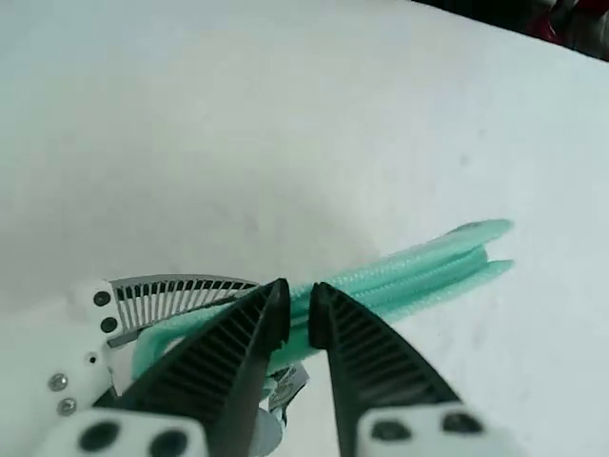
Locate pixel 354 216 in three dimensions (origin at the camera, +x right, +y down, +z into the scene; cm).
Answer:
(3.3, -1.0, 35.1)

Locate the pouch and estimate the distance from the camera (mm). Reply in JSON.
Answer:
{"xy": [428, 262], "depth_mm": 177}

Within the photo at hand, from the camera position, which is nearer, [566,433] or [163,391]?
[163,391]

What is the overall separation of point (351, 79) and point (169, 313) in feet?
0.917

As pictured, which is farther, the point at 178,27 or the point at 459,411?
the point at 178,27

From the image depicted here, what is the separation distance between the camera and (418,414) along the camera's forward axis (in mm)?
81

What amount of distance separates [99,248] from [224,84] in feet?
0.573

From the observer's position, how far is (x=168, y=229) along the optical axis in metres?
0.343

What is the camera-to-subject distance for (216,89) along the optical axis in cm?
38.0

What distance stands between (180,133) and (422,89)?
8.51 inches

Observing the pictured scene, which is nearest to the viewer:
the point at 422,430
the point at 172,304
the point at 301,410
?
the point at 422,430

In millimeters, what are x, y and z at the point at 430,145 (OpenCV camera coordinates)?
(100, -72, 371)

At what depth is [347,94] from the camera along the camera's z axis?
1.255 feet

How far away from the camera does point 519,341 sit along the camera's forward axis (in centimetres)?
33.1

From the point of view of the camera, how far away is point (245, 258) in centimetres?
33.9

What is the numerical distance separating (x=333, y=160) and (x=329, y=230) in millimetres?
62

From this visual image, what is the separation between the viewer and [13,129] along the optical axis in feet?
1.196

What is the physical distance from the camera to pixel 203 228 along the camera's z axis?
13.54 inches
